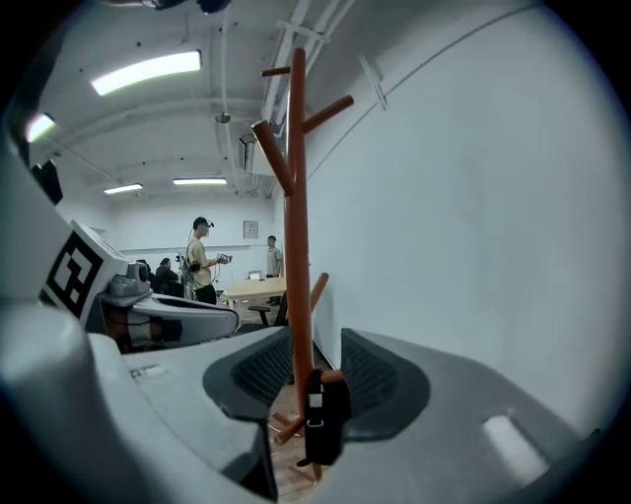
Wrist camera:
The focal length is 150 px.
The surface at (273, 232): more than 2700 mm from the lens or not? (yes/no)
yes

How far does the surface at (357, 227) lie from the point of view of this shot?
984 mm

Say whether the surface at (435, 224) is located less than 1000 mm from the camera that shot this. (yes/no)
yes

What's the distance from my viewpoint to the surface at (443, 312)?
465 mm

Say whether the surface at (267, 283) is located less than 1000 mm from the camera that shot this. (yes/no)
no

How far back from the lens is the surface at (333, 348)?
1272 mm

Where along the depth axis is the surface at (394, 277), counting from the camera?
707 mm

